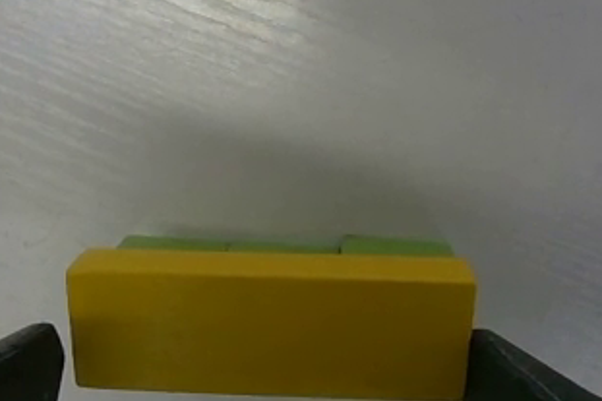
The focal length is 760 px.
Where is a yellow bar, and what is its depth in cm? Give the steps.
Location: (270, 322)
Edges: (70, 316), (469, 331)
Size in pixels = √((469 − 70)² + (331 − 316)²) = 399 px
Physical size ≈ 7.4 cm
Depth = focal length × physical size ÷ size in pixels = 760 × 7.4 ÷ 399 = 14.1 cm
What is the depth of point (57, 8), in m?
0.162
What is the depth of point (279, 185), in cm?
17.1
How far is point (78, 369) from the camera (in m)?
0.146
